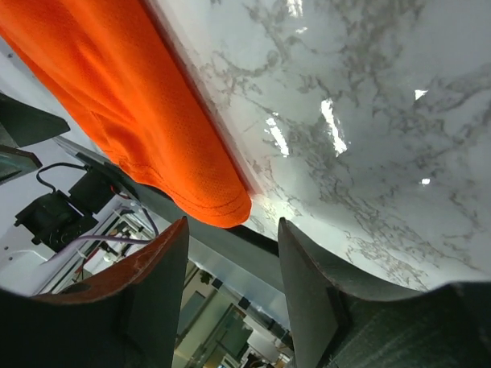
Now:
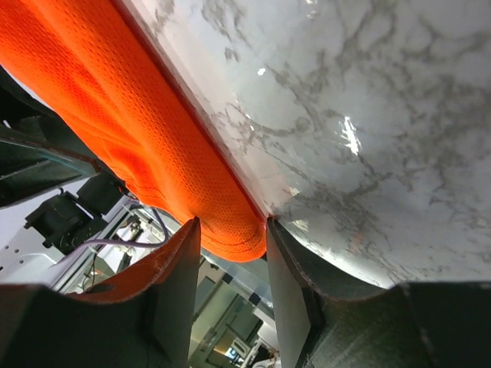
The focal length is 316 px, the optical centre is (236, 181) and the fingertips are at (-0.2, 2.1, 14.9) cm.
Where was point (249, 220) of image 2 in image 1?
[233, 181]
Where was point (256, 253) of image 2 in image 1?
[240, 216]
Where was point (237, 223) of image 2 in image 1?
[223, 183]
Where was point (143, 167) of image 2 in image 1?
[137, 144]
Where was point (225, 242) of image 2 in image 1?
[211, 205]
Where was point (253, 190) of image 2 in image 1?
[237, 150]
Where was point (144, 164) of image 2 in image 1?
[138, 141]
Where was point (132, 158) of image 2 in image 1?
[127, 135]
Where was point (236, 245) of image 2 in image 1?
[220, 207]
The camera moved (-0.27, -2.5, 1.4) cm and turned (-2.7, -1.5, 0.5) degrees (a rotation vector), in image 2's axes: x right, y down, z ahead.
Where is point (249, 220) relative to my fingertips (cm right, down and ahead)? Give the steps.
In image 1: (233, 181)
Lens distortion: small
With the camera's turn undone = (233, 181) rotated by (2.7, 1.5, -0.5) degrees = (241, 166)
Disparity in y = 166 - 220 = -54 px
Pixels from centre = 166 - 181 = -15 px
Depth = (focal length · move down - pixels from centre · move ahead) / disparity = (316 · (-2.5) - (-15) · 1.4) / (-54) = (-790 - (-21)) / (-54) = -769 / (-54) = 14.2 cm
Right of the camera = (x - centre x) · depth / focal length = (249 - 236) · 14.2 / 316 = 0.6 cm
Down from the camera = (y - centre y) · depth / focal length = (220 - 181) · 14.2 / 316 = 1.8 cm
Offset = (right, down, depth) - fingertips = (0.6, 1.8, 14.2) - (-0.2, 2.1, 14.9) = (0.8, -0.3, -0.7) cm
Would the fingertips close on that exact spot? yes
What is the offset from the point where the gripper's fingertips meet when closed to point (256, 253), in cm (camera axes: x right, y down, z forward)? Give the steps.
In image 1: (240, 216)
Lens distortion: small
With the camera's turn undone = (240, 216) rotated by (2.7, 1.5, -0.5) degrees = (248, 201)
Disparity in y = 201 - 253 = -52 px
Pixels from centre = 201 - 181 = 20 px
Depth = (focal length · move down - pixels from centre · move ahead) / disparity = (316 · (-2.5) - 20 · 1.4) / (-52) = (-790 - 28) / (-52) = -818 / (-52) = 15.7 cm
Right of the camera = (x - centre x) · depth / focal length = (256 - 236) · 15.7 / 316 = 1.0 cm
Down from the camera = (y - centre y) · depth / focal length = (253 - 181) · 15.7 / 316 = 3.6 cm
Offset = (right, down, depth) - fingertips = (1.0, 3.6, 15.7) - (-0.2, 2.1, 14.9) = (1.2, 1.5, 0.8) cm
Would the fingertips close on that exact spot? maybe
